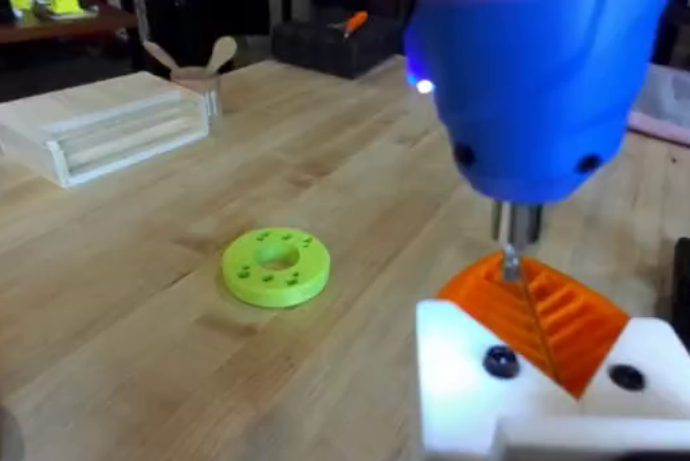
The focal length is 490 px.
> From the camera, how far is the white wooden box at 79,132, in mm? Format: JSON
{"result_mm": 500}
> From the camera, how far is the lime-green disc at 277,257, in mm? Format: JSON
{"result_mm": 426}
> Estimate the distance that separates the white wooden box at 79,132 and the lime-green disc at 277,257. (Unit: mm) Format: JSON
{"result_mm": 264}
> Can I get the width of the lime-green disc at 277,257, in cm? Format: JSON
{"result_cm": 8.6}
